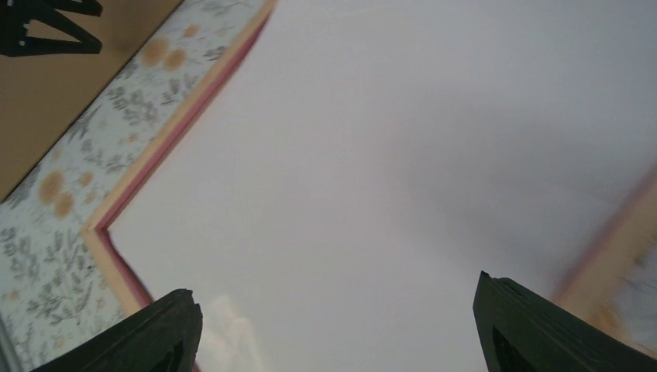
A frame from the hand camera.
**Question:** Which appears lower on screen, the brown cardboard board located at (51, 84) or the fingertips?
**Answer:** The fingertips

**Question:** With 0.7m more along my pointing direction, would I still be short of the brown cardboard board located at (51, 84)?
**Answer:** No

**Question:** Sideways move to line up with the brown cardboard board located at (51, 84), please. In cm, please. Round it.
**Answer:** Left 32cm

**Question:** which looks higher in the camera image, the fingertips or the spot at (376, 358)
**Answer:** The fingertips

